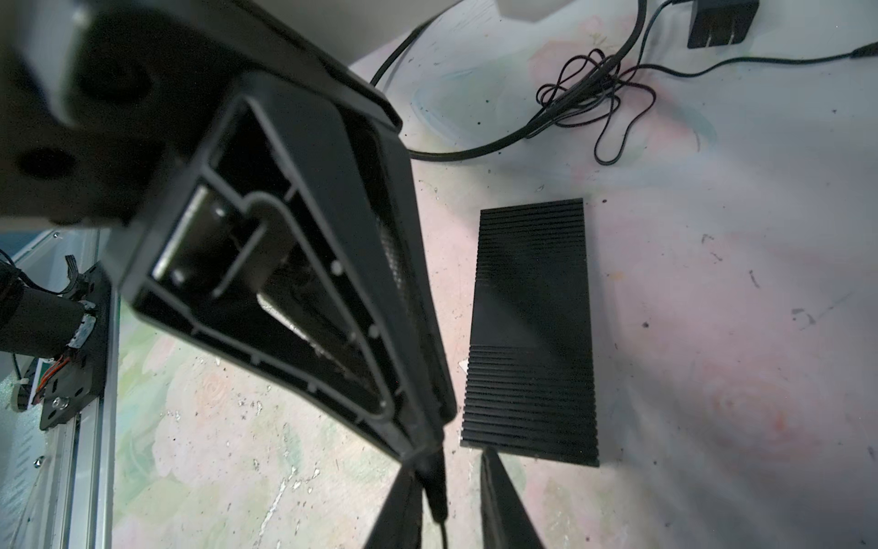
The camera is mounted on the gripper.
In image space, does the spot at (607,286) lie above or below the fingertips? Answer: above
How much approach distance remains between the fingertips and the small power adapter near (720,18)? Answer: approx. 8.4 in
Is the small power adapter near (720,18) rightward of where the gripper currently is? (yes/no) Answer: yes
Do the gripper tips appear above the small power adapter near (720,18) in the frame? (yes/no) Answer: no
